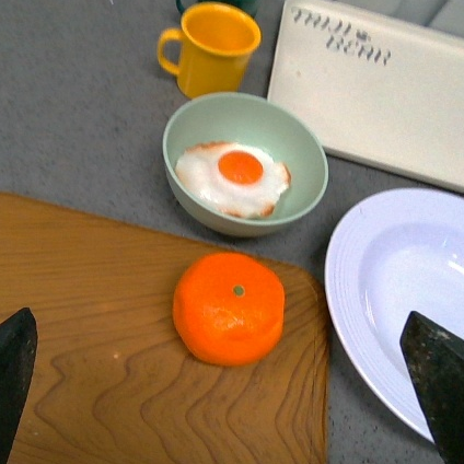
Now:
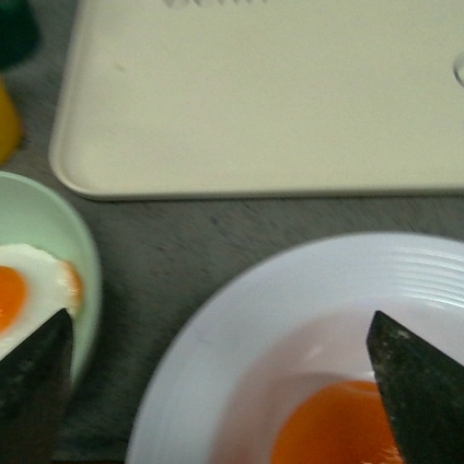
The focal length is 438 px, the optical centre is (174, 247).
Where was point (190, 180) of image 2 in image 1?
[338, 147]
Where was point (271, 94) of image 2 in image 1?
[385, 118]
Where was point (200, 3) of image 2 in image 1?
[346, 52]
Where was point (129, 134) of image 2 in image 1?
[304, 112]
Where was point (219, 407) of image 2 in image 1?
[361, 246]
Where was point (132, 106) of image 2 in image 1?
[305, 98]
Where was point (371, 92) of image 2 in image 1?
[440, 135]
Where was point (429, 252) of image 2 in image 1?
out of view
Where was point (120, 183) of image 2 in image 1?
hidden
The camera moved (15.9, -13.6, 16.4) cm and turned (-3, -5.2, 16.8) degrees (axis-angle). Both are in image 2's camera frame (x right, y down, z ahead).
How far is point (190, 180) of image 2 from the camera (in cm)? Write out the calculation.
Match in image 1: (338, 147)
Lens distortion: small
Without the rotation = (338, 147) rotated by (3, 5.2, -16.8) degrees = (346, 67)
Disparity in x = 346 - 190 = 156 px
Pixels from centre = 346 - 174 = 172 px
Depth = (focal length · move right - pixels from centre · move ahead) / disparity = (438 · 15.9 - 172 · 16.4) / 156 = (6964.2 - 2820.8) / 156 = 4143.4 / 156 = 26.6 cm
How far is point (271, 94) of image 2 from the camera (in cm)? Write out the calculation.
Match in image 1: (385, 118)
Lens distortion: small
Without the rotation = (385, 118) rotated by (3, 5.2, -16.8) degrees = (387, 21)
Disparity in x = 387 - 271 = 116 px
Pixels from centre = 387 - 174 = 213 px
Depth = (focal length · move right - pixels from centre · move ahead) / disparity = (438 · 15.9 - 213 · 16.4) / 116 = (6964.2 - 3493.2) / 116 = 3471 / 116 = 29.9 cm
